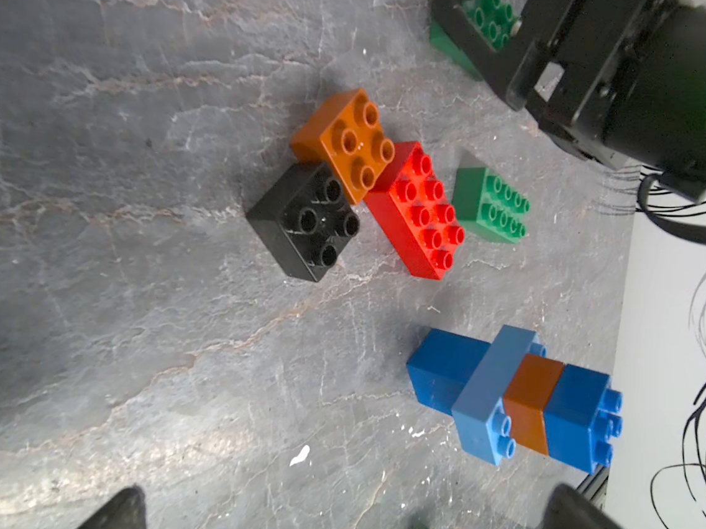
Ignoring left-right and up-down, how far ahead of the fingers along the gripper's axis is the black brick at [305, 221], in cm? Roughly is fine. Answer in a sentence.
The fingertips would draw level with the black brick at [305, 221] after a forward move of 8 cm.
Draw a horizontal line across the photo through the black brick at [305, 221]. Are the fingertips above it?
No.
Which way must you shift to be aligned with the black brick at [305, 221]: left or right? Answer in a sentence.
The side of the gripper that the black brick at [305, 221] is on is the left.
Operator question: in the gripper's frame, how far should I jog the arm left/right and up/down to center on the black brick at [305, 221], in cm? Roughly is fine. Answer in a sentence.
The in-plane displacement from the gripper axis to the black brick at [305, 221] amounts to 1 cm left and 3 cm up.
